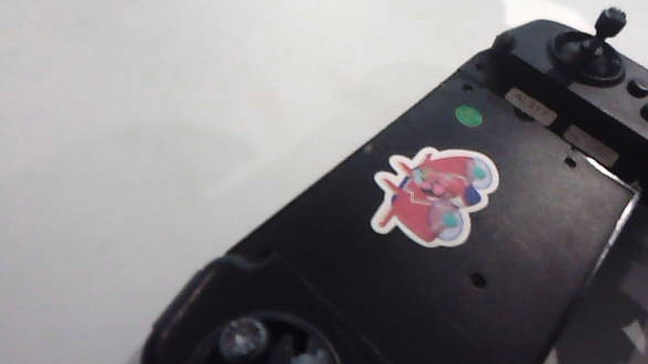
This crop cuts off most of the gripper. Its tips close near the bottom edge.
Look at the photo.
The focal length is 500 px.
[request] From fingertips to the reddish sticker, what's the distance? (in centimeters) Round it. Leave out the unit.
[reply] 8
